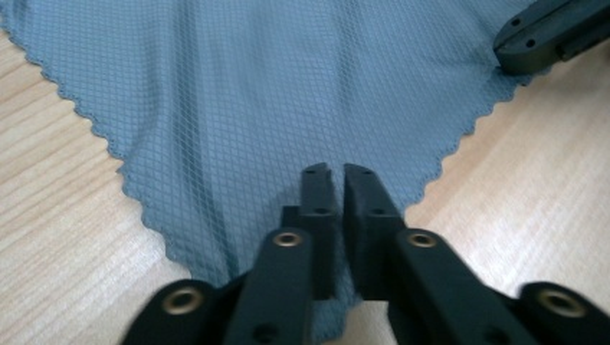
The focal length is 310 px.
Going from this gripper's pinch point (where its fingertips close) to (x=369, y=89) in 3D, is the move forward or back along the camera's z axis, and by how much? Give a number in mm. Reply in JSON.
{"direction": "forward", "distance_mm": 23}

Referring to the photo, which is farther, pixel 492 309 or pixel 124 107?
pixel 124 107

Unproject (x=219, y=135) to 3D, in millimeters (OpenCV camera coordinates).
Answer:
(-34, -15, 126)

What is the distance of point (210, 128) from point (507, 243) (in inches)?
4.67

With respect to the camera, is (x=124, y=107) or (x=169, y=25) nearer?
(x=124, y=107)

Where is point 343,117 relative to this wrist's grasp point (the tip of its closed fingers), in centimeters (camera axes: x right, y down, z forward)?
(0.6, -2.9, 1.7)

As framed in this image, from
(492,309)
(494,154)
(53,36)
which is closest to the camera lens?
(492,309)

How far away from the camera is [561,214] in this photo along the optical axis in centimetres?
11.3

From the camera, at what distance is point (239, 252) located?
0.092 m

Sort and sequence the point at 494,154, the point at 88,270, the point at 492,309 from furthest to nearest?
the point at 494,154 → the point at 88,270 → the point at 492,309

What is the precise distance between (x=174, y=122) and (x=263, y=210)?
60mm

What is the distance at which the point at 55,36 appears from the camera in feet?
0.483

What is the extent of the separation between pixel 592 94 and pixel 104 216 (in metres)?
0.208

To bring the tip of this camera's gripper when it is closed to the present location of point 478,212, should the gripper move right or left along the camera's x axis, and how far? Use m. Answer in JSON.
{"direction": "right", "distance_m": 0.053}

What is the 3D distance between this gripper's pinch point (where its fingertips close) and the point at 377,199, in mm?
34

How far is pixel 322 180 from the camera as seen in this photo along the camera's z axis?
90 millimetres

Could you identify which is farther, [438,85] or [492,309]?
[438,85]

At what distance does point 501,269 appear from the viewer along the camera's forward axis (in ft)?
0.341

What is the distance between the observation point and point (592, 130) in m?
0.129

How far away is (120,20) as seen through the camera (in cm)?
15.3

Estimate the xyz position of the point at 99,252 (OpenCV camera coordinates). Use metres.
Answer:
(-0.070, 0.028, 0.106)

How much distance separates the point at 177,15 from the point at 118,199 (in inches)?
3.86

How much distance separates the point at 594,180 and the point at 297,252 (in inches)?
4.99

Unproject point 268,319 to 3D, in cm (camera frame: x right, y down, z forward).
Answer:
(-0.6, 2.3, 4.9)

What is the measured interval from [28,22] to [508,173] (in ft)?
0.747

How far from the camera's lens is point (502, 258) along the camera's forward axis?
0.106 metres

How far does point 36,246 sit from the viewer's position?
10.6 cm
